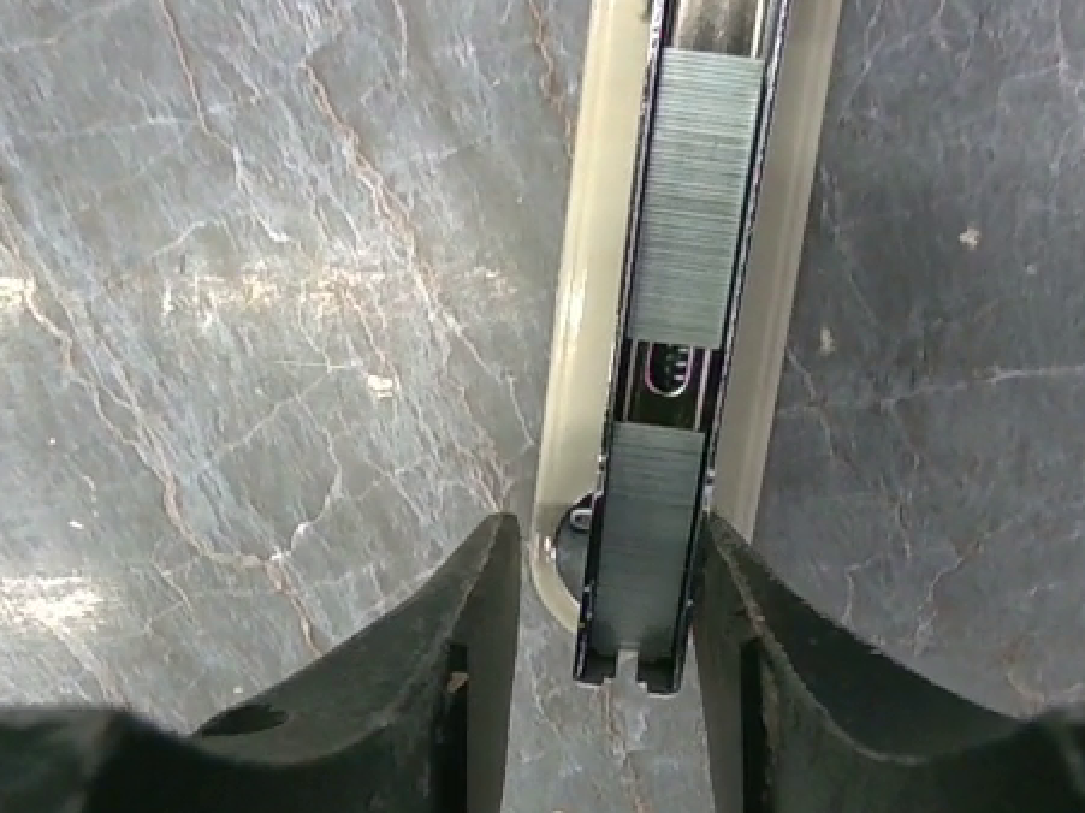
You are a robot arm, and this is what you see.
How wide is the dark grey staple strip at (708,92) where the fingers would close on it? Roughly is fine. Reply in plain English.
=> I'd put it at 12 mm.
